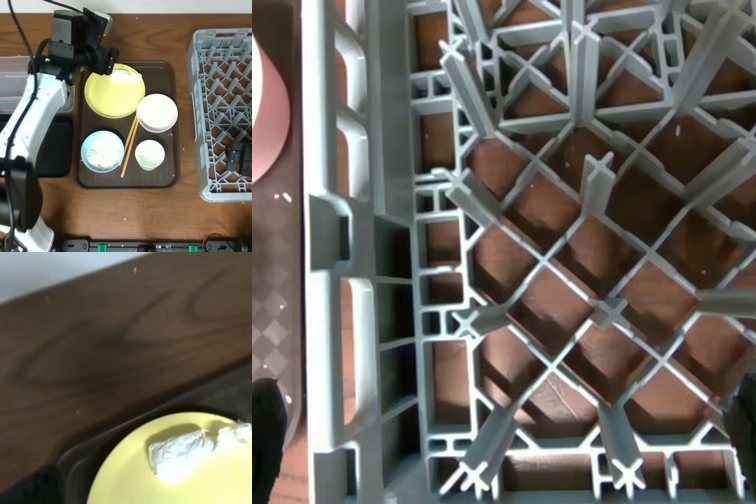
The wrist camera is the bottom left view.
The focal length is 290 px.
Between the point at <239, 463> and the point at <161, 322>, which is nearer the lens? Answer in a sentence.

In this photo, of the point at <161, 322> and the point at <239, 463>, the one closer to the camera is the point at <239, 463>.

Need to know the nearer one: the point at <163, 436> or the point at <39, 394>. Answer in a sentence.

Of the point at <163, 436> and the point at <39, 394>, the lower depth value goes to the point at <163, 436>.

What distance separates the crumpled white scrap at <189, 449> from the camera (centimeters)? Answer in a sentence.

The camera depth at the crumpled white scrap at <189, 449> is 25.8 centimetres.

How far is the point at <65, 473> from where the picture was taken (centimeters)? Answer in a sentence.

The point at <65, 473> has a depth from the camera of 27.9 centimetres.

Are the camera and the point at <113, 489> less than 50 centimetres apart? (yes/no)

Yes

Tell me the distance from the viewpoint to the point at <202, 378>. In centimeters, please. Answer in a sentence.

Relative to the camera, the point at <202, 378> sits at a depth of 30.4 centimetres.

